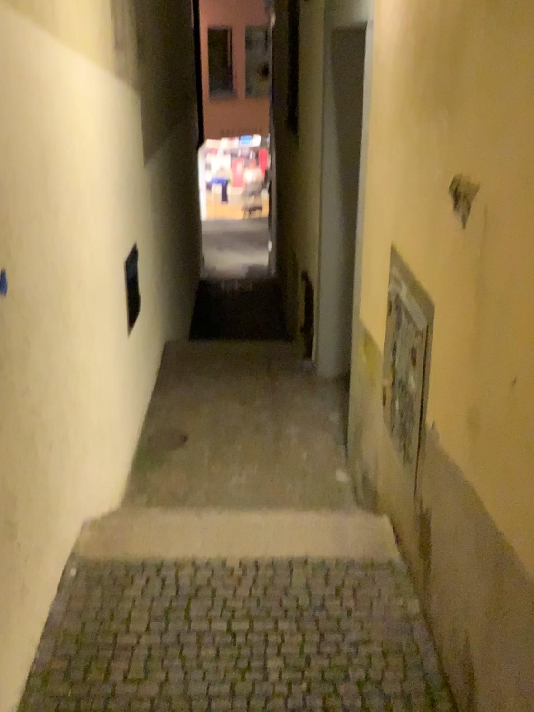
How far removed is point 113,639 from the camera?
261cm

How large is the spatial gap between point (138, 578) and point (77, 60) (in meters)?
2.25

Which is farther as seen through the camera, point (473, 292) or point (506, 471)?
point (473, 292)

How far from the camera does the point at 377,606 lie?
2764mm

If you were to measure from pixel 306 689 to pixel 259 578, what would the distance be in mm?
642

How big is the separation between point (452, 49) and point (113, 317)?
2451 mm

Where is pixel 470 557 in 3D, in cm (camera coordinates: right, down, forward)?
(58, 58, 220)

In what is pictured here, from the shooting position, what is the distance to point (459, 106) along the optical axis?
224cm

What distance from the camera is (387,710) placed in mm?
2309

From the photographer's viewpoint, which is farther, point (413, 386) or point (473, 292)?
point (413, 386)

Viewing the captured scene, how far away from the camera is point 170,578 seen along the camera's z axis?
2994mm

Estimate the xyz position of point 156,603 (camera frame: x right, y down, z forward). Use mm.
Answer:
(-410, 915, 2820)

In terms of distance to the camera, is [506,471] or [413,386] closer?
[506,471]

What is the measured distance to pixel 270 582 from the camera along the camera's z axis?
2971mm

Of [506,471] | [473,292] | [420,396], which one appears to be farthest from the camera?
[420,396]

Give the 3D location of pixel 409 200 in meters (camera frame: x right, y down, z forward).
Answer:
(0.55, -0.60, 2.95)

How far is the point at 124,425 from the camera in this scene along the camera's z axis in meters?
4.58

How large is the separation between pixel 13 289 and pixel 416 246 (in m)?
1.45

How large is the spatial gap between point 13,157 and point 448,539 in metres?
1.82

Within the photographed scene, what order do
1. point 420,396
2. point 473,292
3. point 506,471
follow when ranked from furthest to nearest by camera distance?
point 420,396, point 473,292, point 506,471

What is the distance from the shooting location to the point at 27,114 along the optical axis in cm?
251

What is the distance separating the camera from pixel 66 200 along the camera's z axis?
10.1 ft

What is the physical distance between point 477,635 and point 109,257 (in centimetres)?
273
